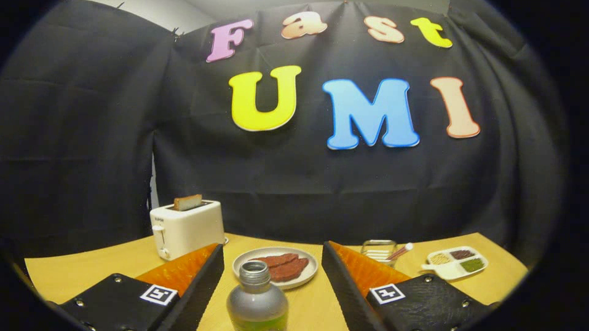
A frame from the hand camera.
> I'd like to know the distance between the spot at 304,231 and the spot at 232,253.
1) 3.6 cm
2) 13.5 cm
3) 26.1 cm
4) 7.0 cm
3
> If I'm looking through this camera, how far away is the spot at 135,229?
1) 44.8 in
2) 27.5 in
2
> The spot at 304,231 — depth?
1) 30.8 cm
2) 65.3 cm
2
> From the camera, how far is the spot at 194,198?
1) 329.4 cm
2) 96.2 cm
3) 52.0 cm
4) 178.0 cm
3
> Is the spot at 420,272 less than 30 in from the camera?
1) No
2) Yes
2
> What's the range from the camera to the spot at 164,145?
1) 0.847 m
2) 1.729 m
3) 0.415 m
1
